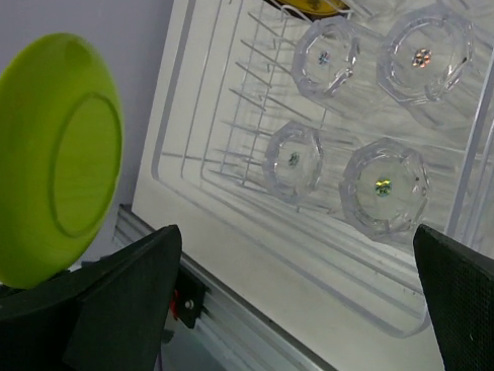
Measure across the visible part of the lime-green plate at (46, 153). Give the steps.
Real size ≈ 13.6 cm
Edges: (14, 287), (76, 36)
Size in pixels = √((76 − 14)² + (287 − 36)²) = 259 px
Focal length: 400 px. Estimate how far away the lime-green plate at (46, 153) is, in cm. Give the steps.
Distance = focal length × real size ÷ size in pixels = 400 × 13.6 ÷ 259 = 21.0 cm
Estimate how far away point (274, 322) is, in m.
0.474
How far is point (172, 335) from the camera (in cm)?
62.3
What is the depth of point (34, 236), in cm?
20.6
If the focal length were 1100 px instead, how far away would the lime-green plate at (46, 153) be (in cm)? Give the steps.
Distance = focal length × real size ÷ size in pixels = 1100 × 13.6 ÷ 259 = 57.8 cm
